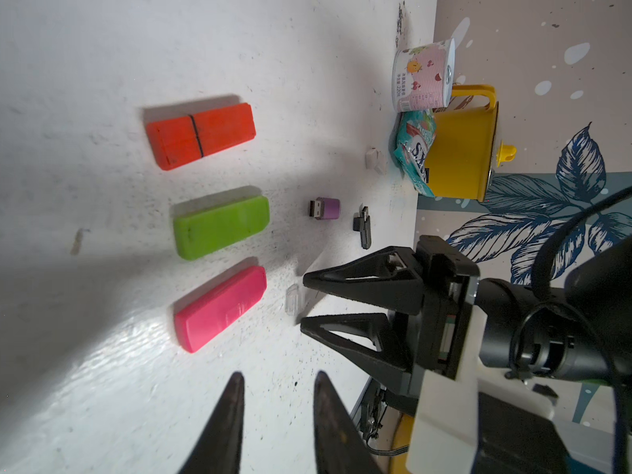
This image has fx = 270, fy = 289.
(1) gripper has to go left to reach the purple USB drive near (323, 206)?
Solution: No
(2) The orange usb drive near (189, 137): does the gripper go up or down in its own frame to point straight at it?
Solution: Up
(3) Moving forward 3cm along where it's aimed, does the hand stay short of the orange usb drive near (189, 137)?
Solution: Yes
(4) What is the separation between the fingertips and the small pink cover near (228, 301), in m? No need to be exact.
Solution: 0.05m
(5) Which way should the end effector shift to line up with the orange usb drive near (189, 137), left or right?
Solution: Left
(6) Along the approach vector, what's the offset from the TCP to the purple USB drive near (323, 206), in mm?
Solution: 136mm
